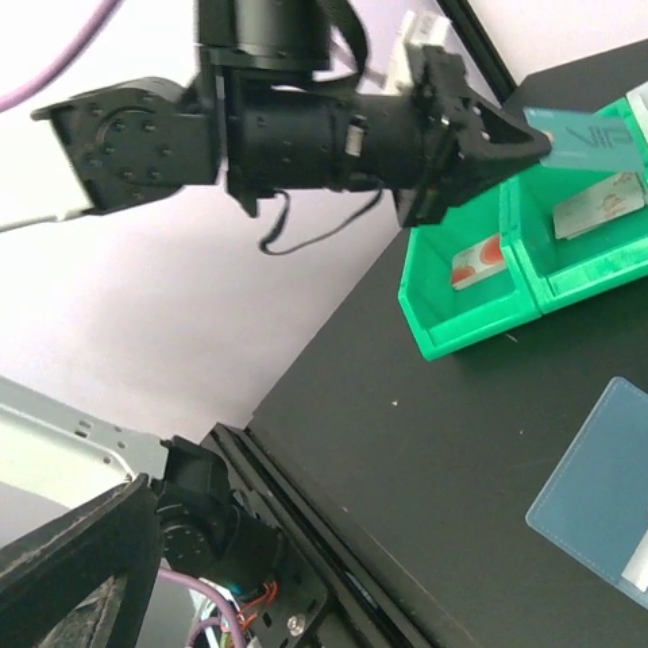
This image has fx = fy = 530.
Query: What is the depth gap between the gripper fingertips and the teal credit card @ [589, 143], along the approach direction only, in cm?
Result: 31.7 centimeters.
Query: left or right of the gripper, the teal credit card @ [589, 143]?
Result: Right.
